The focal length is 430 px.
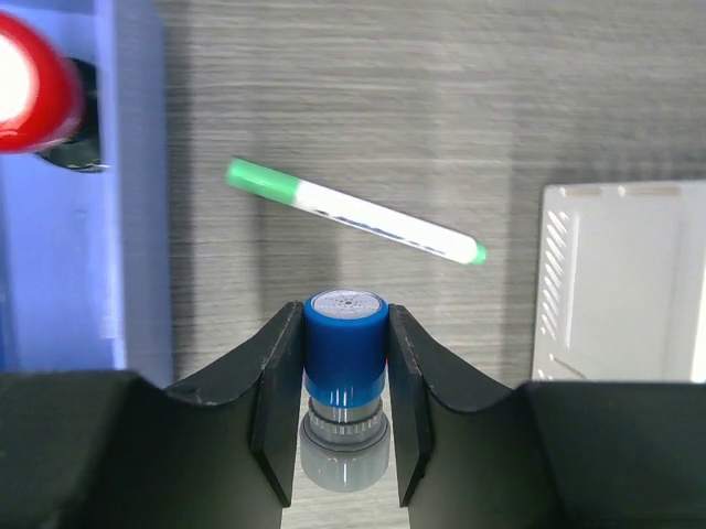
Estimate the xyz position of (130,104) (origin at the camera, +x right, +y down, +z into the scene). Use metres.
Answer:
(-0.070, -0.050, 0.133)

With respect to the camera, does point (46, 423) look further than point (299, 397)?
No

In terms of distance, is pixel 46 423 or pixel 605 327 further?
pixel 605 327

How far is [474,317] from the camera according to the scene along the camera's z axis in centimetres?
21.9

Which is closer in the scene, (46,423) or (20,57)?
(46,423)

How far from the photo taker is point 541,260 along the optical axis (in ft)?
0.707

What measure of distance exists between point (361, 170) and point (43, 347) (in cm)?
16.3

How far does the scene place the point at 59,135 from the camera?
0.118 metres

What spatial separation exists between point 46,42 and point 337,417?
131mm

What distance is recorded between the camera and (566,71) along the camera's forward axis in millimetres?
206

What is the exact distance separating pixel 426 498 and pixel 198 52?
187 mm

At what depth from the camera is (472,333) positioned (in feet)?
0.724

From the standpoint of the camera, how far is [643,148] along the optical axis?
0.217m

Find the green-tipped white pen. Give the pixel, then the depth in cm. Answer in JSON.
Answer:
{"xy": [353, 213], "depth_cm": 19.5}

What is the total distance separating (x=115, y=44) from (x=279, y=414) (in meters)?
0.108

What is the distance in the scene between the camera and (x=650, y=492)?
0.095ft

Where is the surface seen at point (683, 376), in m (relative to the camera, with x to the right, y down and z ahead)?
(0.107, 0.037, 0.139)

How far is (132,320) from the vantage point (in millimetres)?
138

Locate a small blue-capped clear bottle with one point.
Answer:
[344, 332]
